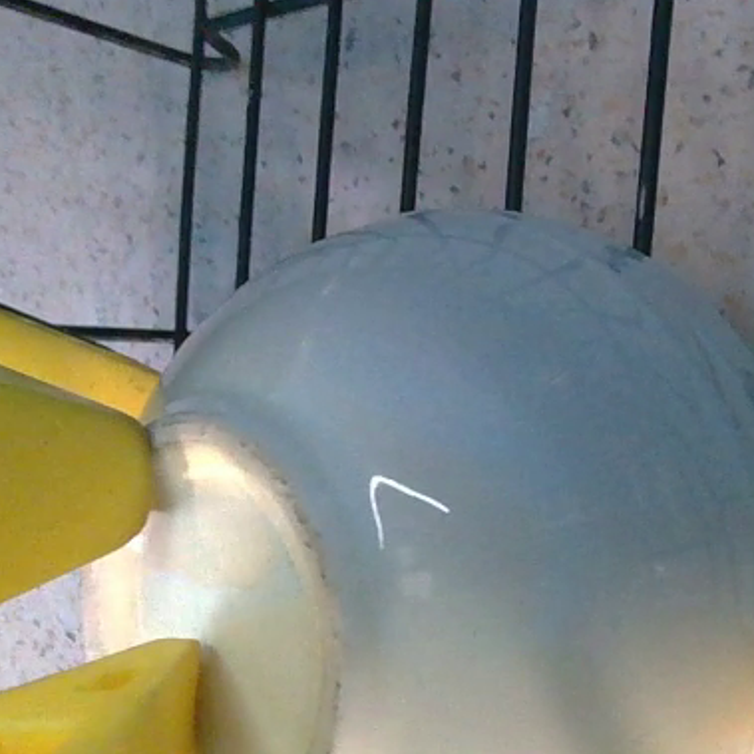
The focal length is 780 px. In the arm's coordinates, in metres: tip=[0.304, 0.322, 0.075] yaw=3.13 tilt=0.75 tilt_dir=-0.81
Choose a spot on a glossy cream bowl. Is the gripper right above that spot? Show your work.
Glossy cream bowl: pixel (484, 542)
Spot straight below the gripper: (491, 681)
Gap right in the picture ≈ 0.008 m
Gap up in the picture ≈ 0.019 m
Picture right, in the arm's axes = (cos(yaw), sin(yaw)) = (cos(3.13), sin(3.13)) = (-1.000, 0.012)
Picture up, in the arm's axes = (-sin(yaw), cos(yaw)) = (-0.012, -1.000)
Move = gap right * picture right + gap up * picture up = 0.008 * (-1.000, 0.012) + 0.019 * (-0.012, -1.000) = (-0.008, -0.019) m
Goal = tip + move = (0.304, 0.322) + (-0.008, -0.019) = (0.296, 0.303) m
Distance to move = sqrt((-0.008)^2 + (-0.019)^2) = 0.021 m
Lined up (within 0.02 m)? 0.021 >= 0.02, so no
